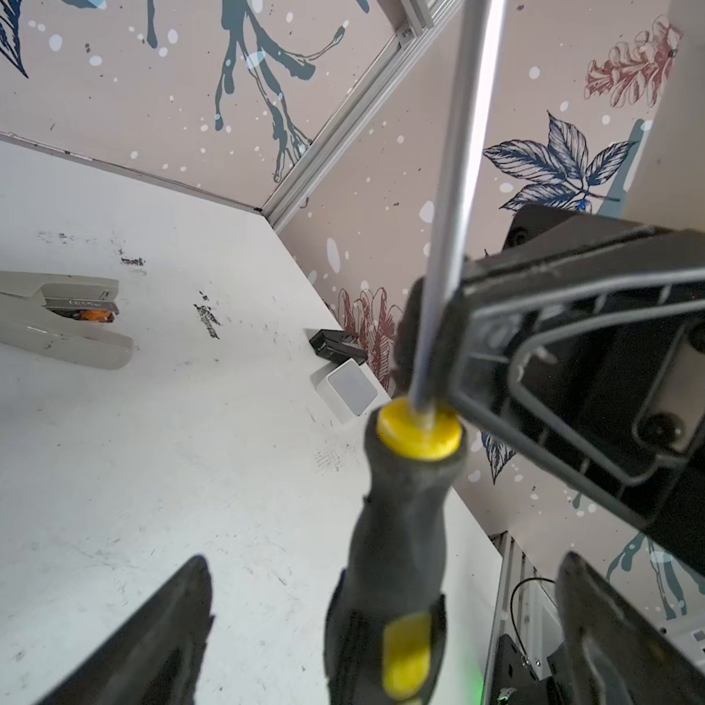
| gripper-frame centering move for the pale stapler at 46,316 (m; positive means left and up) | +0.242, -0.023 |
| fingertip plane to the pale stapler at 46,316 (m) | 0.201 |
